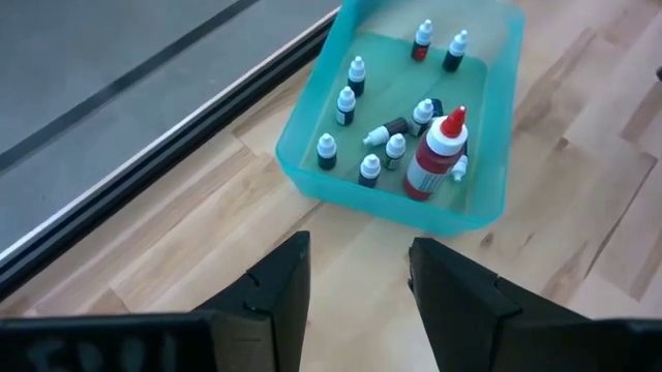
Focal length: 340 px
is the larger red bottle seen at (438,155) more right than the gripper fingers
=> yes
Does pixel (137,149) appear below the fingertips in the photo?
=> no
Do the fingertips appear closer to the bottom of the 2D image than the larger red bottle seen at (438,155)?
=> yes
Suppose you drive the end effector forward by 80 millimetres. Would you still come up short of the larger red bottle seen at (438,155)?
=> yes
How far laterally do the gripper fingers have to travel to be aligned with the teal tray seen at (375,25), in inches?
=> right by 1.6 inches
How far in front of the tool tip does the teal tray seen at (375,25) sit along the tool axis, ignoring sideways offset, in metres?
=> 0.368 metres
